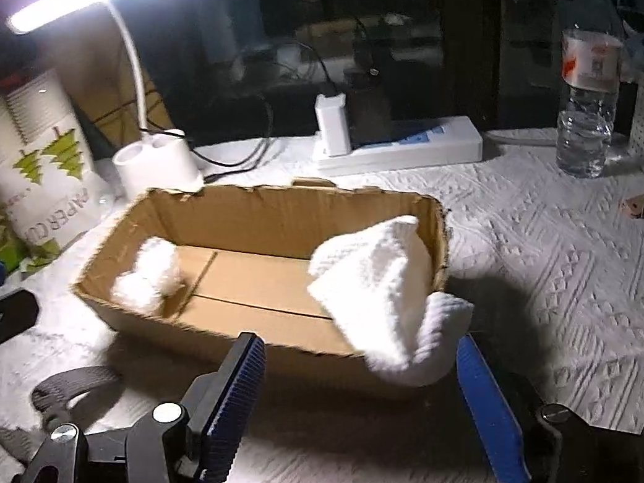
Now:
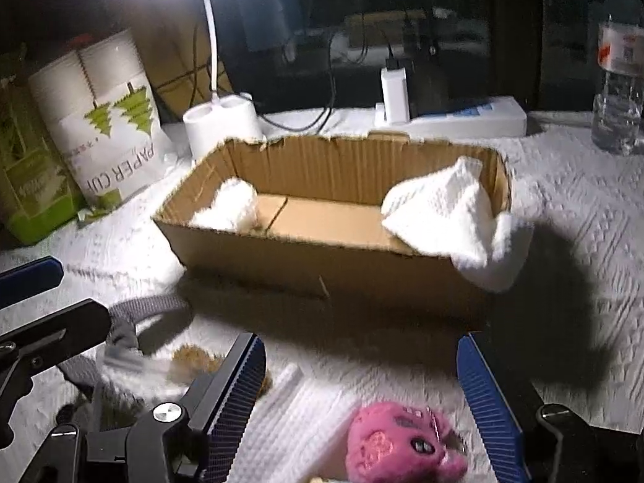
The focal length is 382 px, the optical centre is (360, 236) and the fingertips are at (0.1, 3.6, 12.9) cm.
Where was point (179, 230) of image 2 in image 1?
[99, 306]
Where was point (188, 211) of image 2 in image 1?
[110, 275]
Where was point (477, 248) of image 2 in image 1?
[397, 348]
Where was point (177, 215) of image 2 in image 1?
[99, 281]
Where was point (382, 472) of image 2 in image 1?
out of view
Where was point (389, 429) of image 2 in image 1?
out of view
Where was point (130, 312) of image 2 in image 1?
[61, 388]
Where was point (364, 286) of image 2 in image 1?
[281, 373]
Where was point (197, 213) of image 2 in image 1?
[119, 278]
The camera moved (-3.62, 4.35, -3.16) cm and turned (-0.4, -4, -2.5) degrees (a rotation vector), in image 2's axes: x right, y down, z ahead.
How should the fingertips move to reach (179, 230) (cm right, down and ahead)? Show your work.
Same point in image 1: (99, 306)
Lens distortion: too large to triangulate
Depth: about 26.4 cm
Right of the camera: about -13.6 cm
Down from the camera: about -0.4 cm
Offset = (right, down, depth) - fingertips = (-13.6, -0.4, 26.4) - (0.1, 3.6, 12.9) = (-13.7, -4.0, 13.5) cm
Would closing now pinch that exact spot? no
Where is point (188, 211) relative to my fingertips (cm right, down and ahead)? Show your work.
Same point in image 1: (110, 275)
Lens distortion: too large to triangulate
Depth: about 31.3 cm
Right of the camera: about -15.2 cm
Down from the camera: about -2.3 cm
Offset = (right, down, depth) - fingertips = (-15.2, -2.3, 31.3) - (0.1, 3.6, 12.9) = (-15.3, -5.9, 18.4) cm
Would closing now pinch that exact spot? no
